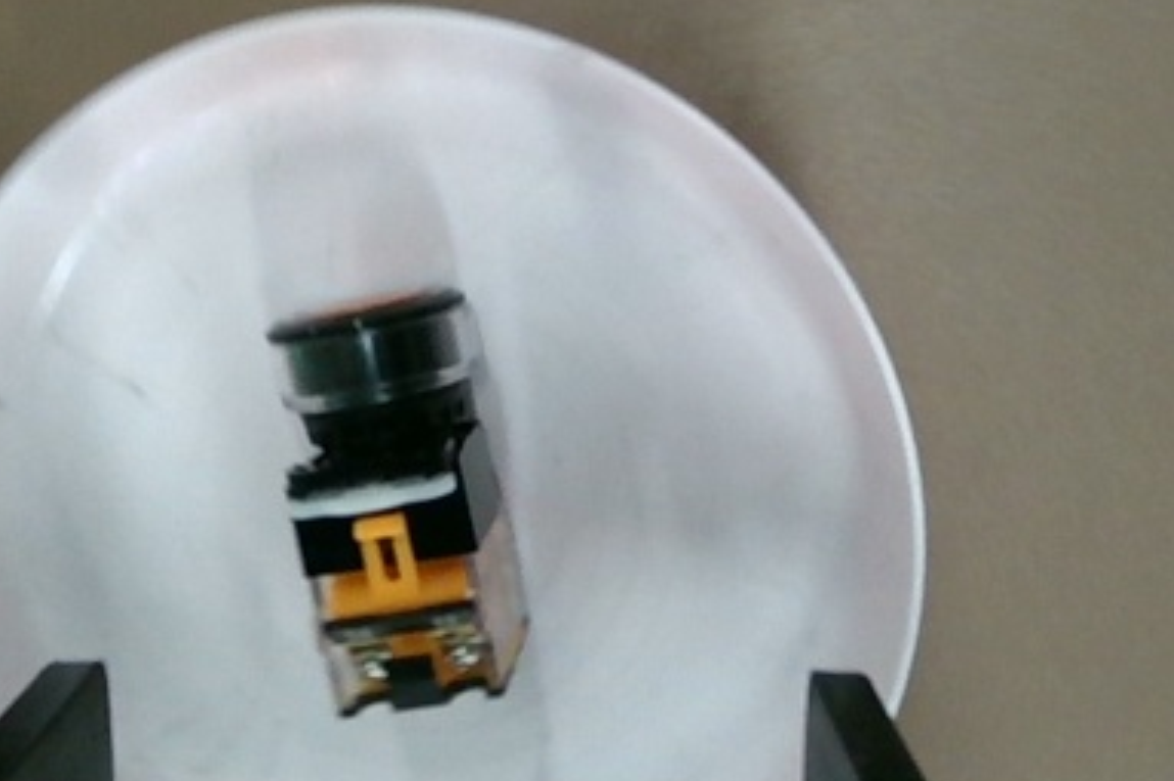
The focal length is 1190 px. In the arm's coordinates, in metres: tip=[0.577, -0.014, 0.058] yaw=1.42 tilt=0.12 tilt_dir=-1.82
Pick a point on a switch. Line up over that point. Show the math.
Switch: at (393, 503)
Where the gripper would land: (506, 601)
Error right in the picture ≈ -0.016 m
Error up in the picture ≈ 0.020 m
Picture right, in the arm's axes = (cos(yaw), sin(yaw)) = (cos(1.42), sin(1.42)) = (0.150, 0.989)
Picture up, in the arm's axes = (-sin(yaw), cos(yaw)) = (-0.989, 0.150)
Move = error right × picture right + error up × picture up = -0.016 × (0.150, 0.989) + 0.020 × (-0.989, 0.150) = (-0.022, -0.013) m
Goal = tip + move = (0.577, -0.014) + (-0.022, -0.013) = (0.555, -0.027) m
Length of the move = √((-0.022)² + (-0.013)²) = 0.026 m
Lined up to begin with (within 0.02 m)? 0.026 ≥ 0.02, so no
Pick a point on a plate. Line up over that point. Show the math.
Plate: at (755, 451)
Where the gripper would land: (506, 601)
Error right in the picture ≈ 0.042 m
Error up in the picture ≈ 0.022 m
Picture right, in the arm's axes = (cos(yaw), sin(yaw)) = (cos(1.42), sin(1.42)) = (0.150, 0.989)
Picture up, in the arm's axes = (-sin(yaw), cos(yaw)) = (-0.989, 0.150)
Move = error right × picture right + error up × picture up = 0.042 × (0.150, 0.989) + 0.022 × (-0.989, 0.150) = (-0.015, 0.045) m
Goal = tip + move = (0.577, -0.014) + (-0.015, 0.045) = (0.562, 0.031) m
Length of the move = √((-0.015)² + 0.045²) = 0.047 m
Lined up to begin with (within 0.02 m)? 0.047 ≥ 0.02, so no
